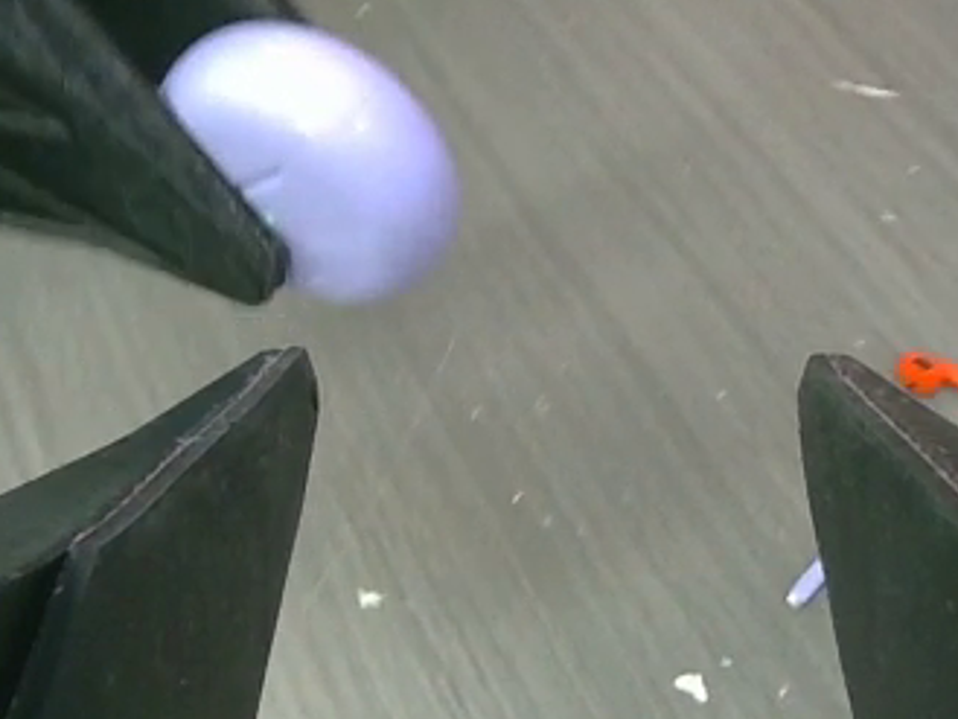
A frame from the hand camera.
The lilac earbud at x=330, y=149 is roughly 29 millimetres across.
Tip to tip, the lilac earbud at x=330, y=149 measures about 46 millimetres.
